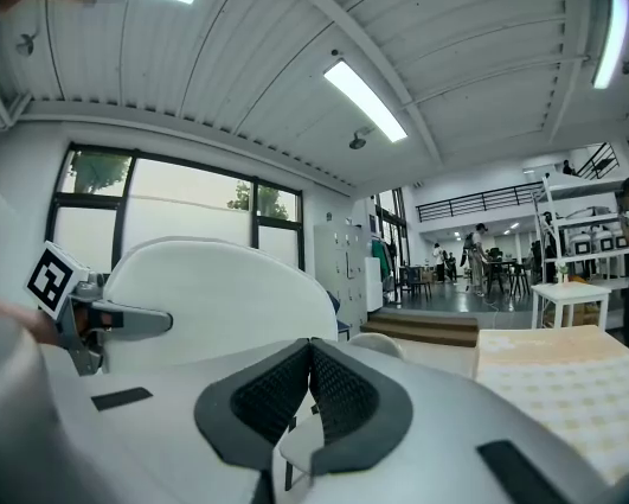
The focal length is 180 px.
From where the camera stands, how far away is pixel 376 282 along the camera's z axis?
324.5 centimetres

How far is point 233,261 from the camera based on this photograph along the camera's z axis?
10.37 inches

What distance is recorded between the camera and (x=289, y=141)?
2215mm

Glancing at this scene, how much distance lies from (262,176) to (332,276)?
1868 millimetres

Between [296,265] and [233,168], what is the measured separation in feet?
5.873

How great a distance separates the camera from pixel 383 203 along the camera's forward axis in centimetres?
468.2

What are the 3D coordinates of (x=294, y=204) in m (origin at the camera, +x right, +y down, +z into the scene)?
(-0.357, -0.842, 3.103)

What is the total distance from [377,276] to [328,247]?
50.75 inches

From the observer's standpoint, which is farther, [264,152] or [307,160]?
[307,160]

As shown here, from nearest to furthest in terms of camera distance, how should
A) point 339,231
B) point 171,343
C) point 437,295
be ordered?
point 171,343 < point 339,231 < point 437,295

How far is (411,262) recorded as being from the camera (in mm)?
4760

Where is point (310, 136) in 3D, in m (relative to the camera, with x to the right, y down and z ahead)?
(-0.043, -1.534, 2.142)

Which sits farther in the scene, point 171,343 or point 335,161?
point 335,161

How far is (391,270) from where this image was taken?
3873 millimetres

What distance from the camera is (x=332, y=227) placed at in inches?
103.98

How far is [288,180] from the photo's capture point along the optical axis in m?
2.808

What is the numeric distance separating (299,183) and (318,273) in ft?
5.060

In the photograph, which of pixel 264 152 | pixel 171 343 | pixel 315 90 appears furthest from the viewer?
pixel 264 152

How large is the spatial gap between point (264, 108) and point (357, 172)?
6.651 ft

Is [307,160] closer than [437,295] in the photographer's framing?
Yes

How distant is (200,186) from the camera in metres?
2.063

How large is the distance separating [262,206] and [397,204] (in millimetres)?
3938

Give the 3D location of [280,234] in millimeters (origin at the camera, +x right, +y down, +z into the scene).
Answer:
(-548, -283, 2812)
